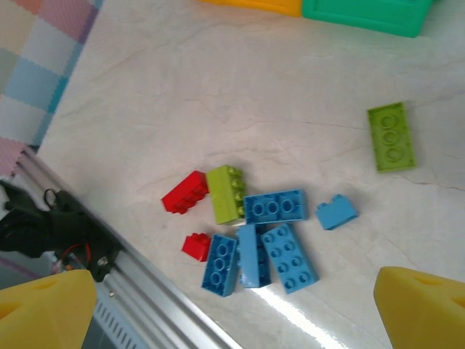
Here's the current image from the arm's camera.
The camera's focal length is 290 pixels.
Any idea which is longer in real life, the light blue lego at pixel [333, 214] or the blue brick at pixel [283, 246]?
Answer: blue brick
To bring the lime green brick at pixel [227, 185] to the light blue lego at pixel [333, 214], is the motion to the right or to the left in the image?
Answer: right
From the light blue lego at pixel [333, 214], in which camera directions and by how much does the blue brick at pixel [283, 246] lie? Left/right, up/down, forward/back please. (Unit: inches) Use signs: + is right and up and forward.
Answer: (-1.6, -1.4, +1.0)
Estimate the width of the lime green brick at pixel [227, 185]: is it below 4 inches? (Y/N)
Answer: Y
